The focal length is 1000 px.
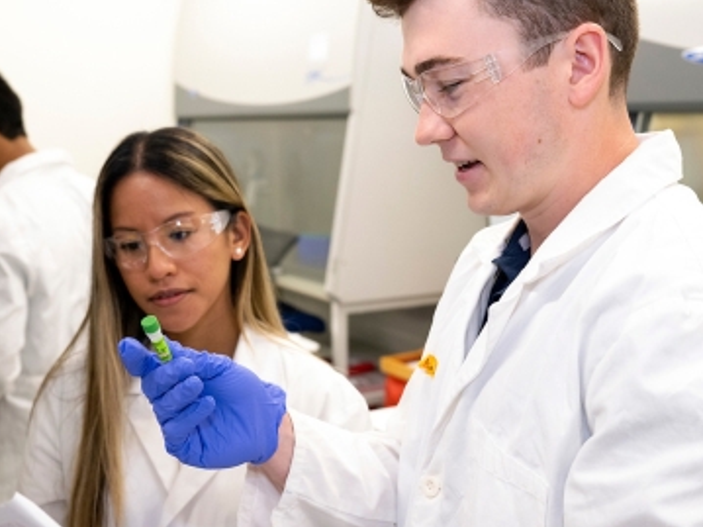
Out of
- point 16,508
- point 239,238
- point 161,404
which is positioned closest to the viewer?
point 16,508

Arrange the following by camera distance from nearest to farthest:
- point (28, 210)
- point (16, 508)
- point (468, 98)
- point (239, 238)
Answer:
point (16, 508)
point (468, 98)
point (239, 238)
point (28, 210)

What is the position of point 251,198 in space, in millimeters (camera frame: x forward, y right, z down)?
(4420, -428, -276)

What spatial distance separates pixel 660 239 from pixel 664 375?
0.16m

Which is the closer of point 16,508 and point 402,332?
point 16,508

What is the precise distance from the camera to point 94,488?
1.39 metres

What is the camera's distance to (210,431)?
119 cm

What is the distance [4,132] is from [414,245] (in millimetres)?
1386

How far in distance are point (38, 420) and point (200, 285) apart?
0.31m

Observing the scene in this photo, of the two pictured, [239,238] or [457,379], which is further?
[239,238]

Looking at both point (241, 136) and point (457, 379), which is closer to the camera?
point (457, 379)

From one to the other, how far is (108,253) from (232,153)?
2990 millimetres

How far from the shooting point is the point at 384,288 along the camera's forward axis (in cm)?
350

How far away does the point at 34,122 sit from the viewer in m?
5.14

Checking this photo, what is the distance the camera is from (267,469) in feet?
4.02

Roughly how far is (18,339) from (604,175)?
1878 millimetres

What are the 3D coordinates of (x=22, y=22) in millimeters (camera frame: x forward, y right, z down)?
(5079, -1580, -1157)

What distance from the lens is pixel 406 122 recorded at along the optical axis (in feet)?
11.2

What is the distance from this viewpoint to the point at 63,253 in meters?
2.62

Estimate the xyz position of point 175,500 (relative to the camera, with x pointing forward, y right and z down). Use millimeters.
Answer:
(1364, -238, 322)

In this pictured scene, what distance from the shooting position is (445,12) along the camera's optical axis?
998 mm

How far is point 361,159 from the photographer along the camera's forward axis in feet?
11.0

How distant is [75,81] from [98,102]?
150 mm
